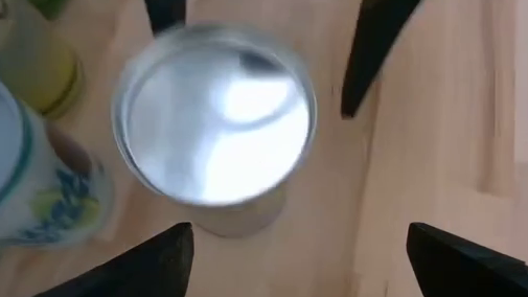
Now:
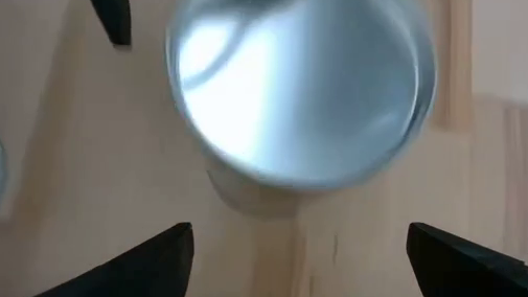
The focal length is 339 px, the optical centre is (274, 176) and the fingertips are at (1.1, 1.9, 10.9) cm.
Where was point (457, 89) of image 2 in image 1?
[500, 156]
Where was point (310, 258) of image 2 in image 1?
out of view
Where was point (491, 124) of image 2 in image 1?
out of view
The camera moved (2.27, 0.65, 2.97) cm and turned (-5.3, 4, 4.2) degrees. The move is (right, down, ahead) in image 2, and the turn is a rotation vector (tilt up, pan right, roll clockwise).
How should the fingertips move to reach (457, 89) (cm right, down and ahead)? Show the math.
Same point in image 1: (500, 156)
Lens distortion: small
Corrected for the turn = (500, 156) rotated by (5.3, -4, -4.2) degrees = (467, 111)
Disparity in y = 111 - 89 = 22 px
Pixels from centre = 111 - 176 = -65 px
Depth = (focal length · move down - pixels from centre · move ahead) / disparity = (339 · 0.65 - (-65) · 2.97) / 22 = (220.35 - (-193.05)) / 22 = 413.4 / 22 = 18.8 cm
Right of the camera ≈ 10.3 cm
Down from the camera ≈ -4.9 cm
From the fingertips = (right, down, depth) - fingertips = (10.3, -4.9, 18.8) - (1.1, 1.9, 10.9) = (9.2, -6.8, 7.9) cm
Between the fingers? no
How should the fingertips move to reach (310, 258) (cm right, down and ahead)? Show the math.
Same point in image 1: out of view, so can't triangulate
Depth ≈ 17.0 cm
Right of the camera = (x - centre x) · depth / focal length = (310 - 274) · 17.0 / 339 = 1.8 cm
Down from the camera = (y - centre y) · depth / focal length = (258 - 176) · 17.0 / 339 = 4.1 cm
From the fingertips = (right, down, depth) - fingertips = (1.8, 4.1, 17.0) - (1.1, 1.9, 10.9) = (0.7, 2.2, 6.1) cm
Between the fingers? no
